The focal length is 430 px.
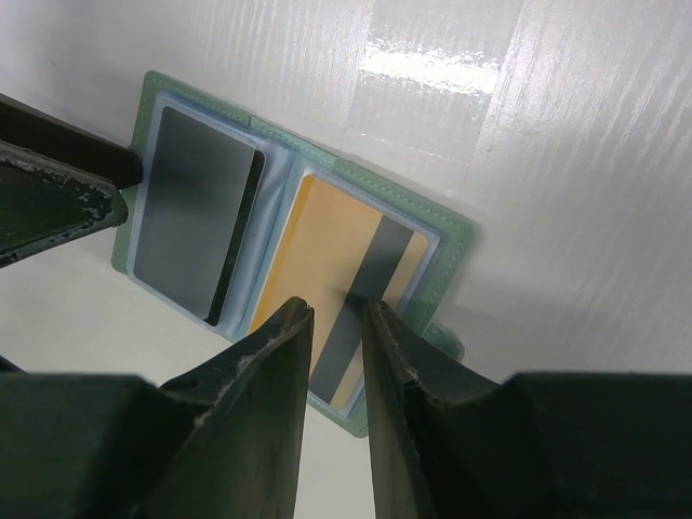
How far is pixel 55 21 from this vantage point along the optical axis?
0.687 ft

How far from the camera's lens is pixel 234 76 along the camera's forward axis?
176 mm

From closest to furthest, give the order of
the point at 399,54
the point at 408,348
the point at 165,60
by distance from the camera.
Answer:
the point at 408,348 → the point at 399,54 → the point at 165,60

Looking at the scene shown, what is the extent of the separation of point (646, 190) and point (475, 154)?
2.06 inches

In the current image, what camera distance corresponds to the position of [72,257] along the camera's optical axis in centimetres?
24.4

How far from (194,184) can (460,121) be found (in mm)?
115

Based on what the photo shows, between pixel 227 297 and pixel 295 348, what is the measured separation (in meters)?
0.093

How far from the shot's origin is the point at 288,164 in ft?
0.553

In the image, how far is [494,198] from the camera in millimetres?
146

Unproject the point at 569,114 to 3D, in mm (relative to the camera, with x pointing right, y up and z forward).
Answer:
(71, 44, 132)

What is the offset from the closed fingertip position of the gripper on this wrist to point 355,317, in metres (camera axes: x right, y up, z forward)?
(0.007, -0.006, 0.020)

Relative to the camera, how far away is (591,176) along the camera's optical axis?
13.3 centimetres

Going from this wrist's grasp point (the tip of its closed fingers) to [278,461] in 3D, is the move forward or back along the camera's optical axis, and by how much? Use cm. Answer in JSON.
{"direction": "back", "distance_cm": 6.5}

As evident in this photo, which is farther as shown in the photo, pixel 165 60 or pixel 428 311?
pixel 165 60

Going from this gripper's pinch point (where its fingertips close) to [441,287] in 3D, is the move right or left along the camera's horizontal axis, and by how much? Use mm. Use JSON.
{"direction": "right", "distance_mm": 39}

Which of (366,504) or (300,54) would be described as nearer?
(300,54)

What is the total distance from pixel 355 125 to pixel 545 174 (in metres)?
0.069

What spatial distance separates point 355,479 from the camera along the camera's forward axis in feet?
0.645

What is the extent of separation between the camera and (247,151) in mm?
173

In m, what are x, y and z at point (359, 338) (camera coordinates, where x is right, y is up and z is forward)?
(0.006, -0.033, 0.171)

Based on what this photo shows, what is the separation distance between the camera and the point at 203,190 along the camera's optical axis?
0.608 ft

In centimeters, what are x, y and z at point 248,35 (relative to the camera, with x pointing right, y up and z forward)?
(-3.8, 8.9, 17.0)

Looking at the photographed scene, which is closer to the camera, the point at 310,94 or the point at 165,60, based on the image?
the point at 310,94

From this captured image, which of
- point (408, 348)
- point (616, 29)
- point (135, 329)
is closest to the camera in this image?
point (408, 348)

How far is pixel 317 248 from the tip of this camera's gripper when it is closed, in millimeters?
31

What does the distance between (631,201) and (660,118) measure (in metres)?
0.025

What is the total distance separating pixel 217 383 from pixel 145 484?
0.039 m
